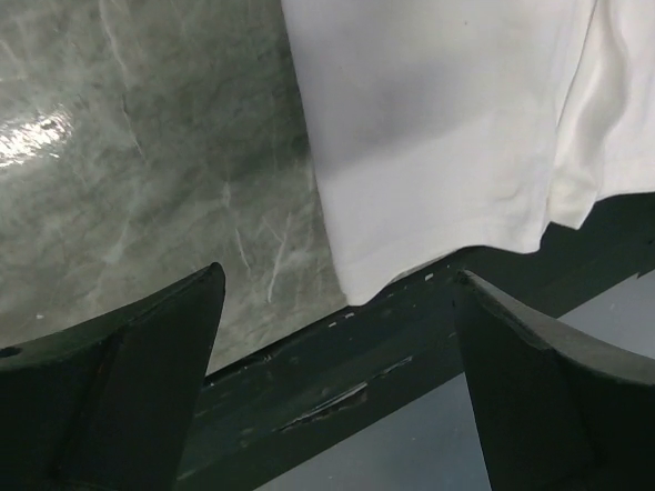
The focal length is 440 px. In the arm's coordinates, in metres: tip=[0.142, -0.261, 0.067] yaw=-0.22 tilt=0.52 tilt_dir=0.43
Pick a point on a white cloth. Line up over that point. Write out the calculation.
White cloth: pixel (486, 96)
Where the gripper would land: (287, 201)
Gap right in the image ≈ 0.098 m
Gap up in the image ≈ 0.037 m
Image right, in the arm's axes = (cos(yaw), sin(yaw)) = (cos(-0.22), sin(-0.22)) = (0.976, -0.218)
Image up, in the arm's axes = (-sin(yaw), cos(yaw)) = (0.218, 0.976)
Move = gap right × image right + gap up × image up = 0.098 × (0.976, -0.218) + 0.037 × (0.218, 0.976) = (0.104, 0.015) m
Goal = tip + move = (0.142, -0.261) + (0.104, 0.015) = (0.246, -0.246) m
Distance to move = √(0.104² + 0.015²) = 0.105 m
Lined up to begin with (within 0.02 m)? 0.105 ≥ 0.02, so no
